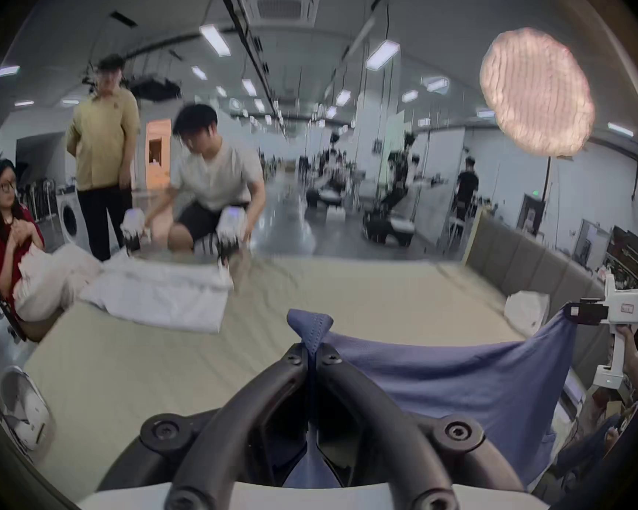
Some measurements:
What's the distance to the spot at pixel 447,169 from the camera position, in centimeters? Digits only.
245
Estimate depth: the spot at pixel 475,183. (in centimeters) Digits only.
330
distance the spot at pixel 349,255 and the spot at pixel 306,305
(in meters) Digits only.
1.72
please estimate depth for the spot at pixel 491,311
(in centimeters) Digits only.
72
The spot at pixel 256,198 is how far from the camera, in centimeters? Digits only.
104
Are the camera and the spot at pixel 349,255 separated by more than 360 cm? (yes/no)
no
